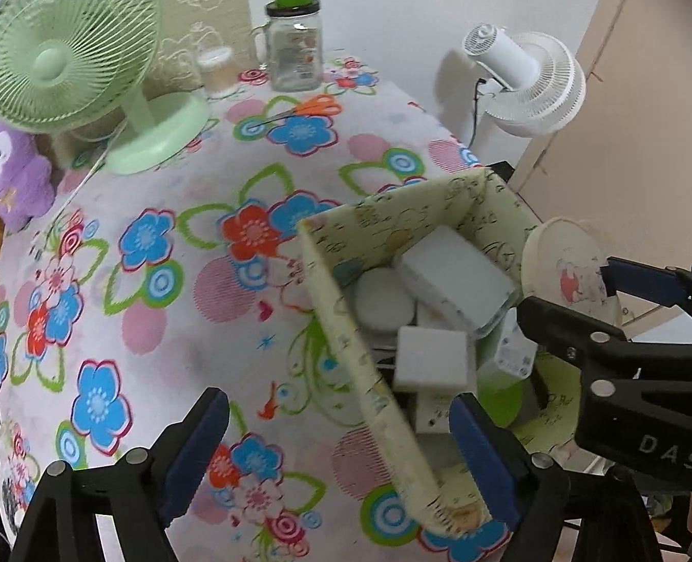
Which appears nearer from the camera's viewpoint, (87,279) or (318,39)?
(87,279)

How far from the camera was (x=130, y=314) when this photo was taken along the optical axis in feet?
0.824

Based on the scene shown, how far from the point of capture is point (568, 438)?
134 millimetres

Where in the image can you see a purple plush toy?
(10,169)

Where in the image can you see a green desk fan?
[72, 62]

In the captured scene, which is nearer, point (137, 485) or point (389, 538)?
point (137, 485)

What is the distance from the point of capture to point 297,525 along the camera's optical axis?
185 mm

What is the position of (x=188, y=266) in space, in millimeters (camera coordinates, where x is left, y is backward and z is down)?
(149, -274, -16)

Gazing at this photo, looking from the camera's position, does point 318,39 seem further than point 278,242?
Yes

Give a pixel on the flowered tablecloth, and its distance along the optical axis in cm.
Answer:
[154,307], 25.5 cm

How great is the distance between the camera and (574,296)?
12.4 centimetres

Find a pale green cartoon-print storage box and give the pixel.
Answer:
(354, 338)

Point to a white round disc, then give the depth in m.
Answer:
[381, 300], 0.234 m

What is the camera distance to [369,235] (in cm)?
20.9

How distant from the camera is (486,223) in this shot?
0.731 ft

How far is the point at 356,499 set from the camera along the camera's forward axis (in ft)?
0.643

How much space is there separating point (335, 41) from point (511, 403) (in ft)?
2.068

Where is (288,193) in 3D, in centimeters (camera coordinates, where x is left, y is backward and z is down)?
(5.9, -31.2, -9.1)

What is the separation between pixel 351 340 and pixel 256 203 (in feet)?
0.689

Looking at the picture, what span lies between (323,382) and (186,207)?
234 mm

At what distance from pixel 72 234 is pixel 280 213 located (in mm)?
289

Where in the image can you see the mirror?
(571, 271)

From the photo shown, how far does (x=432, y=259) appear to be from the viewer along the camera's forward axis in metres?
0.215
